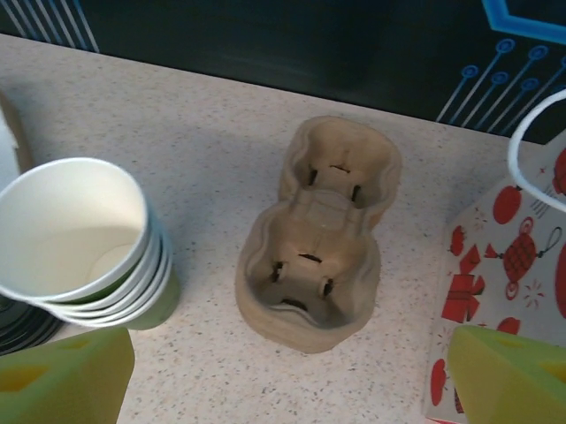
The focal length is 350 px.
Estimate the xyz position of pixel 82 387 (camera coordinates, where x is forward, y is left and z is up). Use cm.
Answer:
(7.3, 4.3, -3.7)

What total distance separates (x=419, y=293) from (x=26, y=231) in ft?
1.155

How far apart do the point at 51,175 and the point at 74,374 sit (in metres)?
0.179

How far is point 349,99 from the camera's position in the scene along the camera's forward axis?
0.488 metres

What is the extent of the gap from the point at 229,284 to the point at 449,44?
367mm

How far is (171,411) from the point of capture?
304 mm

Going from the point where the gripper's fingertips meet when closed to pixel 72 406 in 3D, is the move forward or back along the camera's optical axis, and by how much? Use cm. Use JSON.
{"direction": "back", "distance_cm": 2.3}

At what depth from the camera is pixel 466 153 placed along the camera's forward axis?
1.536ft

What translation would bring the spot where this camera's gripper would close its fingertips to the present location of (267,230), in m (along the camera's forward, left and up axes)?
(0.188, 0.015, 0.022)

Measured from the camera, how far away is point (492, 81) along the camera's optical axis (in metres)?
0.422

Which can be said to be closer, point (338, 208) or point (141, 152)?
point (338, 208)

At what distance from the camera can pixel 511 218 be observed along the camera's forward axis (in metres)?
0.285

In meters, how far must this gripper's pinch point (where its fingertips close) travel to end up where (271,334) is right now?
0.197

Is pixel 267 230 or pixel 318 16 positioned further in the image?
pixel 318 16

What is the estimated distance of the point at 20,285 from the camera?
0.622ft

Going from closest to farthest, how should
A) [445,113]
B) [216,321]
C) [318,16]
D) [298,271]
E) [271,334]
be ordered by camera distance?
1. [271,334]
2. [298,271]
3. [216,321]
4. [318,16]
5. [445,113]

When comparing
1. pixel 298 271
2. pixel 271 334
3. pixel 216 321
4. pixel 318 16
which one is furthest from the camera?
pixel 318 16

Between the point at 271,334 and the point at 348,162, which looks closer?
the point at 271,334

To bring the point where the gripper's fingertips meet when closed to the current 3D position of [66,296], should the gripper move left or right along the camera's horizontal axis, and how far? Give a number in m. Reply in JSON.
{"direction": "left", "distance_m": 0.111}

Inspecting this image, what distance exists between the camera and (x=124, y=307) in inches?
8.49

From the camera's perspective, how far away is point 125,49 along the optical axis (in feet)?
1.591

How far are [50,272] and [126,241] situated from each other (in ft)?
0.208

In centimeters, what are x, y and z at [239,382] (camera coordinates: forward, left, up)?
(31.9, 4.2, -15.5)

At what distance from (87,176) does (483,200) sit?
0.346 metres

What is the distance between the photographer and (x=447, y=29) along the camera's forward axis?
1.246 feet

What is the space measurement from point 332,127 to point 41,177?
0.249 metres

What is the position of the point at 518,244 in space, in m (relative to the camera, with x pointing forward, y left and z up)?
(0.265, -0.181, -0.022)
